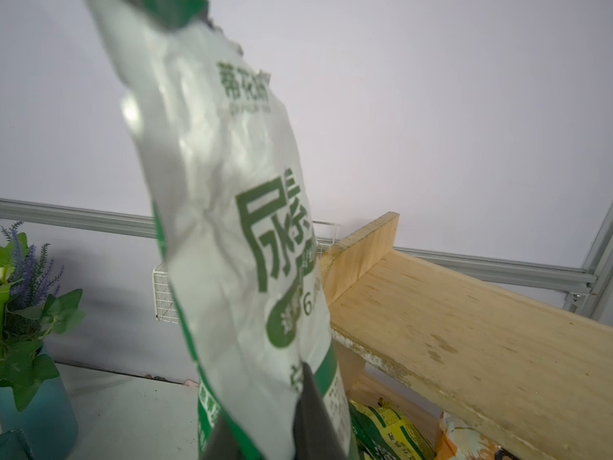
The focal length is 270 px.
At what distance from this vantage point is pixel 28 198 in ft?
1.627

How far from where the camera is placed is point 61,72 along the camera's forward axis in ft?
1.379

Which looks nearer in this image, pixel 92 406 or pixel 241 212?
pixel 241 212

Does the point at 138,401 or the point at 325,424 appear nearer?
the point at 325,424

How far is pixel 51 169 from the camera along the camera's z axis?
0.476 metres

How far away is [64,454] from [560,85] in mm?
1011

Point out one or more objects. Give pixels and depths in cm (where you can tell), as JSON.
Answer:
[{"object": "light wooden shelf", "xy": [474, 348], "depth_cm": 25.7}, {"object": "white-and-green fertilizer bag", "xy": [231, 239]}]

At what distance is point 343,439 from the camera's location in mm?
96

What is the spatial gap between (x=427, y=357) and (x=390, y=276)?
11.8cm

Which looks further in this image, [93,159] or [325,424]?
[93,159]

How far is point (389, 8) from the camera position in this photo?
408 mm

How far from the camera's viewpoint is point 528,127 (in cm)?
46.7

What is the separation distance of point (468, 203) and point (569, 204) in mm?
151

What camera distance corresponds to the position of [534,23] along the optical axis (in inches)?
16.57

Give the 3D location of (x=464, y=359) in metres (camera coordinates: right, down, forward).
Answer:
(0.124, 0.097, 0.243)

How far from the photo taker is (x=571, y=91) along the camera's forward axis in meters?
0.451

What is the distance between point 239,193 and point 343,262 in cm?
22.8

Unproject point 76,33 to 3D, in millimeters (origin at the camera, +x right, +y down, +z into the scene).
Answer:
(-388, -309, 403)
